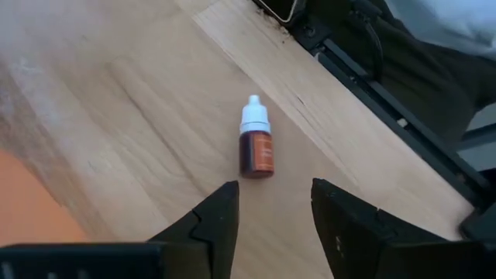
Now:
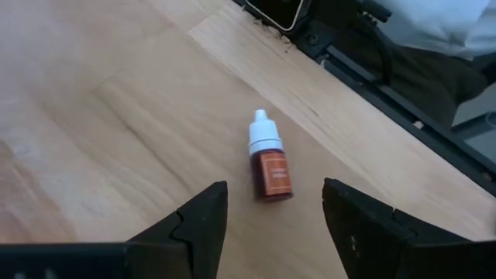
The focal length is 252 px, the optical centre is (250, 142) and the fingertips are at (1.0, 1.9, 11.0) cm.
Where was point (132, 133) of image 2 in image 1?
[134, 106]
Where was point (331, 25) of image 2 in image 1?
[324, 21]
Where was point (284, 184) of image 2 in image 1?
[267, 162]
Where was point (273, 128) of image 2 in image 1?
[264, 112]
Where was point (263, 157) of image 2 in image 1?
[253, 137]
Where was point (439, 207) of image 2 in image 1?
[406, 201]
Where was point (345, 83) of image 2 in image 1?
[336, 76]
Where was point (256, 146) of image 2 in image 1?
[247, 126]
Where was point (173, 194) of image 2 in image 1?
[164, 162]
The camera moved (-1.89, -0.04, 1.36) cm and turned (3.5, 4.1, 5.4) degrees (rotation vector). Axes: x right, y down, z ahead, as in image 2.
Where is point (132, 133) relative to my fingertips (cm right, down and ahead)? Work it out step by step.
Same point in image 1: (134, 106)
Lens distortion: small
Without the rotation = (134, 106) rotated by (-3.5, -4.1, -5.4) degrees = (110, 133)
Parallax in x = 110 - 132 = -22 px
Pixels from centre = 110 - 250 = -140 px
Depth = (focal length × move right - pixels from centre × move ahead) / parallax = (252 × (-1.89) - (-140) × 1.36) / (-22) = (-476.28 - (-190.4)) / (-22) = -285.88 / (-22) = 13.0 cm
Right of the camera = (x - centre x) × depth / focal length = (132 - 250) × 13.0 / 252 = -6.1 cm
Down from the camera = (y - centre y) × depth / focal length = (133 - 142) × 13.0 / 252 = -0.5 cm
Offset = (right, down, depth) - fingertips = (-6.1, -0.5, 13.0) - (1.0, 1.9, 11.0) = (-7.1, -2.4, 2.0) cm
Is that point where the fingertips would close? no
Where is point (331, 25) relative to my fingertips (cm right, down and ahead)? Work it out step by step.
Same point in image 1: (324, 21)
Lens distortion: small
Without the rotation = (324, 21) rotated by (-3.5, -4.1, -5.4) degrees = (293, 36)
Parallax in x = 293 - 331 = -38 px
Pixels from centre = 293 - 250 = 43 px
Depth = (focal length × move right - pixels from centre × move ahead) / parallax = (252 × (-1.89) - 43 × 1.36) / (-38) = (-476.28 - 58.48) / (-38) = -534.76 / (-38) = 14.1 cm
Right of the camera = (x - centre x) × depth / focal length = (331 - 250) × 14.1 / 252 = 4.5 cm
Down from the camera = (y - centre y) × depth / focal length = (25 - 142) × 14.1 / 252 = -6.5 cm
Offset = (right, down, depth) - fingertips = (4.5, -6.5, 14.1) - (1.0, 1.9, 11.0) = (3.5, -8.4, 3.1) cm
Is that point where the fingertips would close? no
